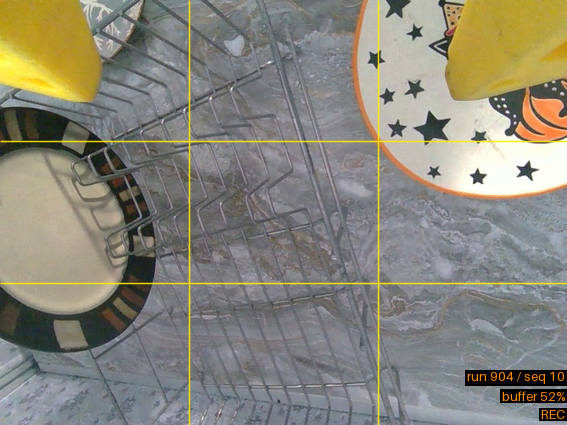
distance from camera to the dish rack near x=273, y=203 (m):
0.371
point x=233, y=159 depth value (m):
0.373
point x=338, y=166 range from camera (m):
0.332
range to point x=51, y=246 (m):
0.303
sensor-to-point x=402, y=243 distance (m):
0.332
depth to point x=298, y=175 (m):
0.350
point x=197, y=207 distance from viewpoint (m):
0.409
